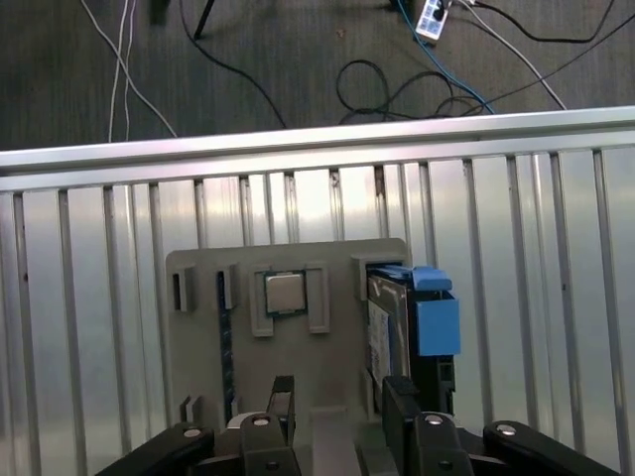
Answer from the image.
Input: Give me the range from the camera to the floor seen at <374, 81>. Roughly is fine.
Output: Its depth is about 47 inches.
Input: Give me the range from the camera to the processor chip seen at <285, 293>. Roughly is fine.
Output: Its depth is about 13 inches.
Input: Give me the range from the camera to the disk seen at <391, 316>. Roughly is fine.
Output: Its depth is about 9 inches.
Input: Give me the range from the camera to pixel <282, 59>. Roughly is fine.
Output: Its depth is about 47 inches.
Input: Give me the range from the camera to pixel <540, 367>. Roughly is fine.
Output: Its depth is about 14 inches.
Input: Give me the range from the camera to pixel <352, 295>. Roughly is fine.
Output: Its depth is about 13 inches.
